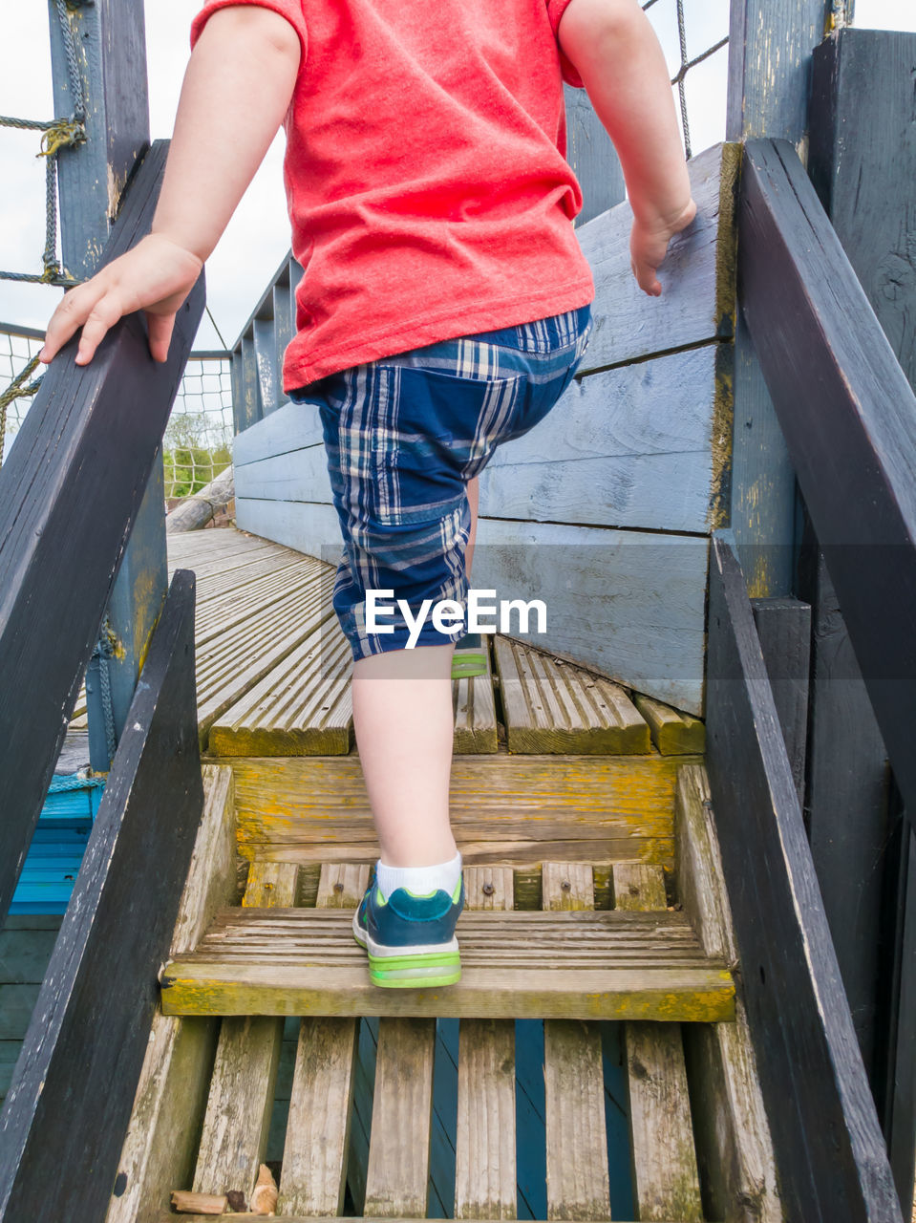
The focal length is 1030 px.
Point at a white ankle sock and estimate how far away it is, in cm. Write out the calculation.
Position in the image: (418, 877)
Opposite edges: (375, 879), (460, 874)
Size in pixels = sqrt((460 - 375)**2 + (879 - 874)**2) = 85 px
Real size ~ 6.2 cm
Distance = focal length * real size / size in pixels = 1030 * 6.2 / 85 = 75.1 cm
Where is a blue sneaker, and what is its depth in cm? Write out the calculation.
Position in the image: (410, 935)
Opposite edges: (357, 909), (460, 961)
Size in pixels = sqrt((460 - 357)**2 + (961 - 909)**2) = 115 px
Real size ~ 8.4 cm
Distance = focal length * real size / size in pixels = 1030 * 8.4 / 115 = 75.2 cm
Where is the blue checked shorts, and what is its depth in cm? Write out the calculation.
Position in the image: (428, 458)
Opposite edges: (338, 616), (585, 306)
Size in pixels = sqrt((585 - 338)**2 + (616 - 306)**2) = 396 px
Real size ~ 28.7 cm
Distance = focal length * real size / size in pixels = 1030 * 28.7 / 396 = 74.6 cm
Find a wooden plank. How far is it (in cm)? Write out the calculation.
Position in the image: (491, 968)
Opposite edges: (168, 968), (725, 973)
Size in pixels = sqrt((725 - 168)**2 + (973 - 968)**2) = 557 px
Real size ~ 42.0 cm
Distance = focal length * real size / size in pixels = 1030 * 42.0 / 557 = 77.7 cm
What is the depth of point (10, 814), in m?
0.594
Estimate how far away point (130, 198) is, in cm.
79.8
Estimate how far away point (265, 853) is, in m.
0.947
